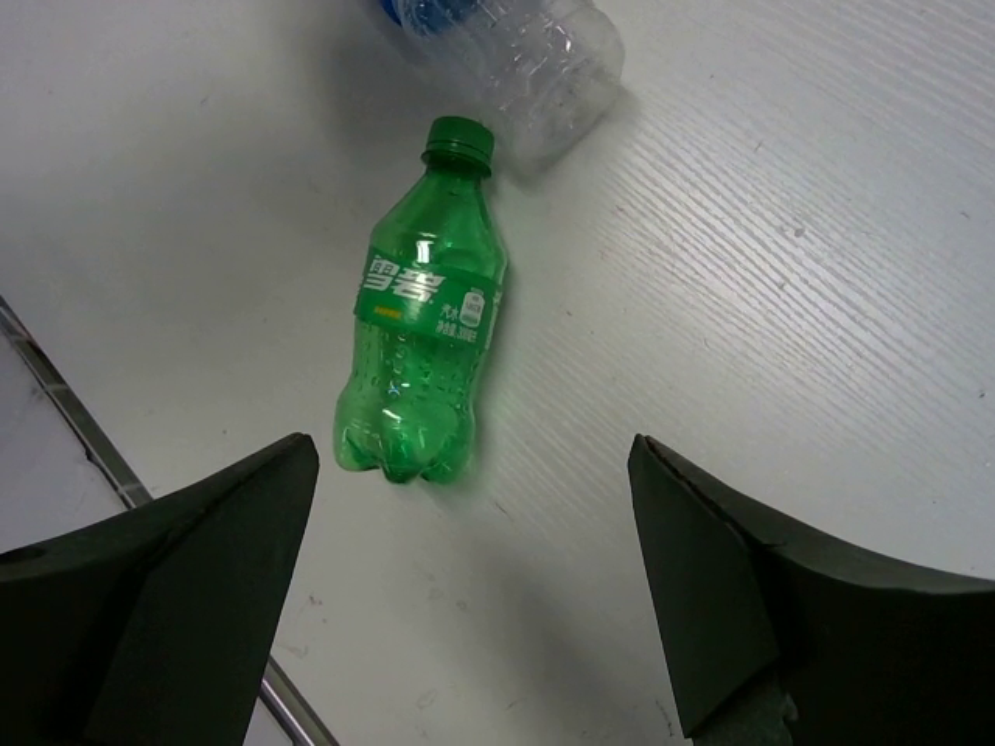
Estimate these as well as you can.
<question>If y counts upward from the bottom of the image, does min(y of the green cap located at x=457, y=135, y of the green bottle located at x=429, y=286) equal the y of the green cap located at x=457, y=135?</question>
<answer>no</answer>
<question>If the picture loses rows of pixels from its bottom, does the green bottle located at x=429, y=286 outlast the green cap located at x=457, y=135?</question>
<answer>no</answer>
